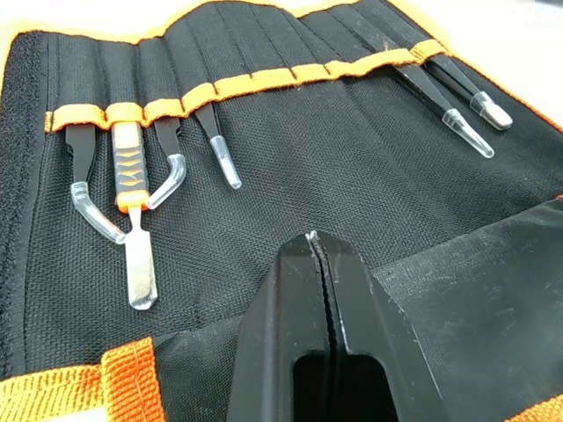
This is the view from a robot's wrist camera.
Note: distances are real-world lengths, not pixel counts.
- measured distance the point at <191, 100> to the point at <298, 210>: 6.2 centimetres
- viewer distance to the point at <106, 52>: 14.9 centimetres
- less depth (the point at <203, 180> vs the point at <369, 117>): The point at <203, 180>
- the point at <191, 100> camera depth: 13.2 centimetres
